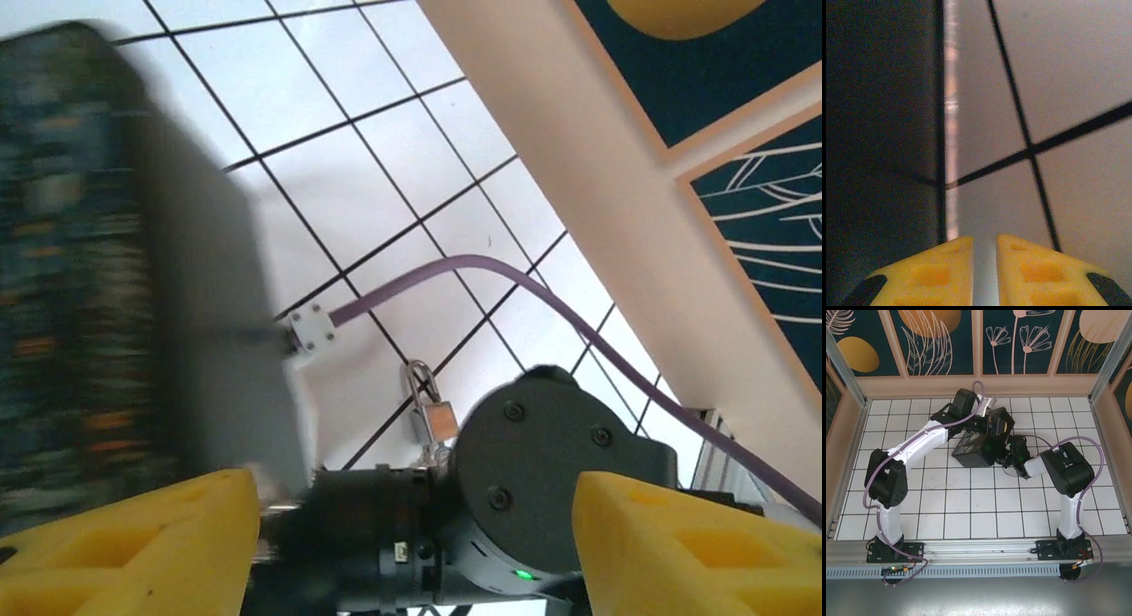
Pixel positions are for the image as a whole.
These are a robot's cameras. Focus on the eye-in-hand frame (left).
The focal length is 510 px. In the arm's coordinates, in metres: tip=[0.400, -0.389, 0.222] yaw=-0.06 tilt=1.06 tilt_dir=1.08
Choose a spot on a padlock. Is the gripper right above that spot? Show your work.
Padlock: pixel (434, 410)
Where the gripper would land: (154, 533)
Offset right in the image ≈ 0.165 m
Offset up in the image ≈ 0.084 m
Image right, in the arm's axes = (cos(yaw), sin(yaw)) = (cos(-0.06), sin(-0.06)) = (0.998, -0.060)
Image up, in the arm's axes = (-sin(yaw), cos(yaw)) = (0.060, 0.998)
Move = offset right × image right + offset up × image up = 0.165 × (0.998, -0.060) + 0.084 × (0.060, 0.998) = (0.170, 0.074) m
New position = tip + move = (0.400, -0.389) + (0.170, 0.074) = (0.570, -0.315) m
Length of the move = √(0.170² + 0.074²) = 0.185 m
Lined up (within 0.02 m)? 0.185 ≥ 0.02, so no
